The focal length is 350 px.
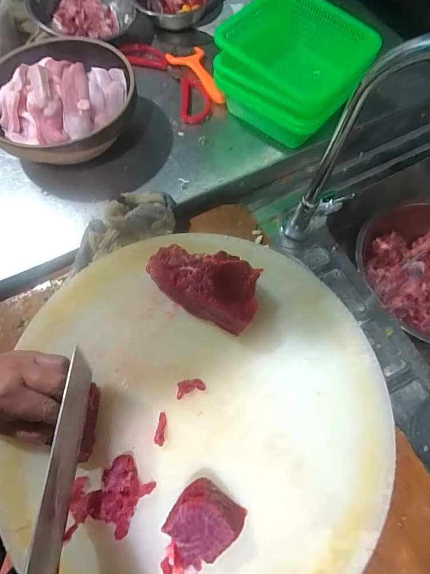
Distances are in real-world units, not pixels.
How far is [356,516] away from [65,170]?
58.0 centimetres

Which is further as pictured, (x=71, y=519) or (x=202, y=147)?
(x=202, y=147)

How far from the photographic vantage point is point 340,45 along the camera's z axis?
1.712 ft

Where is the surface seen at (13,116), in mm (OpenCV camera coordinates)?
(-287, -242, 487)

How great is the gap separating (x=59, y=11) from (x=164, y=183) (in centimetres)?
40.3

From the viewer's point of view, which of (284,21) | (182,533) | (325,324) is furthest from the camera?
(284,21)

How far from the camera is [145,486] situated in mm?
346

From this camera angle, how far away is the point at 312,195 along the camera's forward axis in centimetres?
47.2

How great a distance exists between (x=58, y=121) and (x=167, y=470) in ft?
1.535

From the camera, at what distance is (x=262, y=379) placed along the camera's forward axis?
389mm

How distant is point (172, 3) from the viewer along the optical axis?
66.9 cm

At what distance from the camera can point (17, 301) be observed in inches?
18.58

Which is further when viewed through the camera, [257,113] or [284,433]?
[257,113]

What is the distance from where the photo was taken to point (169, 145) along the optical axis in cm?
55.0

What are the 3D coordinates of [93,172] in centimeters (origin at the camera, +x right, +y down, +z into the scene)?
(-18.9, -17.6, 53.3)

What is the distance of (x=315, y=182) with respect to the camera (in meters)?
0.451

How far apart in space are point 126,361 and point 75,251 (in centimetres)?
17.6

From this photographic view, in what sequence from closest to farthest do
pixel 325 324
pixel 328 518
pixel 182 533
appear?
pixel 182 533 → pixel 328 518 → pixel 325 324

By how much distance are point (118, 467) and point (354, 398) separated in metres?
0.253

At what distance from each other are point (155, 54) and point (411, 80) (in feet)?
1.473

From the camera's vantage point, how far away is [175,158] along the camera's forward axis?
0.539 m

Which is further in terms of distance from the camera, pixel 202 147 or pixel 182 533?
pixel 202 147

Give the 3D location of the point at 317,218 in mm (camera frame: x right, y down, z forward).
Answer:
(163, -109, 556)
